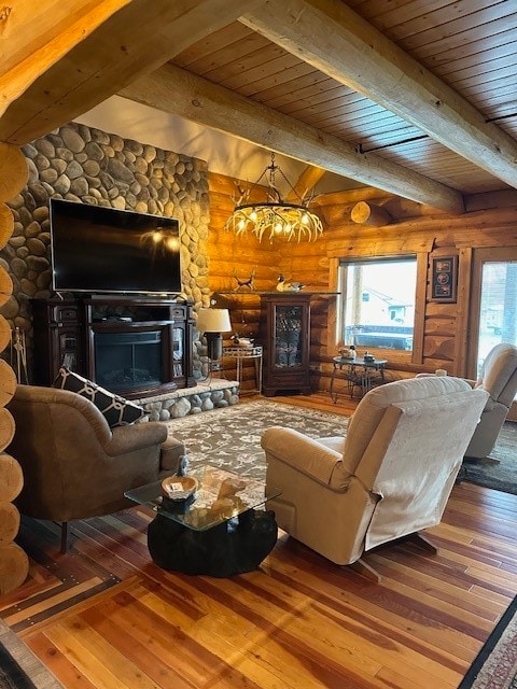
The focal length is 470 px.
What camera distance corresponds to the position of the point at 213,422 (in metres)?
5.14

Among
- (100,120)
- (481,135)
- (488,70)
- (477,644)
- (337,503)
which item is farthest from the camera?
(100,120)

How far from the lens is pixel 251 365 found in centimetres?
700

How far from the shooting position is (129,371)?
5188mm

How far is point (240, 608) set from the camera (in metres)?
2.10

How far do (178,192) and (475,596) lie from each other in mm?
5163

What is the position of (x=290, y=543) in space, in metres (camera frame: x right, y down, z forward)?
(0.18, 1.15, 2.70)

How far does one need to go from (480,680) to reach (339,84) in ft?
10.7

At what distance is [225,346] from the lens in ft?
21.4

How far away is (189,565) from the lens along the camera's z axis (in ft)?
7.67

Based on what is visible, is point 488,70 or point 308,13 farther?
point 488,70

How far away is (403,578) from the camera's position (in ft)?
7.74

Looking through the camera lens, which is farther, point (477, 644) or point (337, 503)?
point (337, 503)

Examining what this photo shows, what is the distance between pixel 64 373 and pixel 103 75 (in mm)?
1735

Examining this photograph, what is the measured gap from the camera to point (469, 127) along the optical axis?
3312 millimetres

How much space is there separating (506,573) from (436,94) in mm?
2822

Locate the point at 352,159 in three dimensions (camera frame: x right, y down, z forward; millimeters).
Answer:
(853, -1672, 4215)

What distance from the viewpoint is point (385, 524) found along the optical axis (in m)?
2.37

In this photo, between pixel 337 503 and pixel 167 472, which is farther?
pixel 167 472

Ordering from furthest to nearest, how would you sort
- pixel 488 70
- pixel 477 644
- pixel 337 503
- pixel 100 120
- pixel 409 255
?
pixel 409 255
pixel 100 120
pixel 488 70
pixel 337 503
pixel 477 644

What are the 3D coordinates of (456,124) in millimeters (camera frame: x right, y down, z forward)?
(1344, -1498, 3168)

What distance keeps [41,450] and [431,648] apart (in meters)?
2.00

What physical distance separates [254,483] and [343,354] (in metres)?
4.06
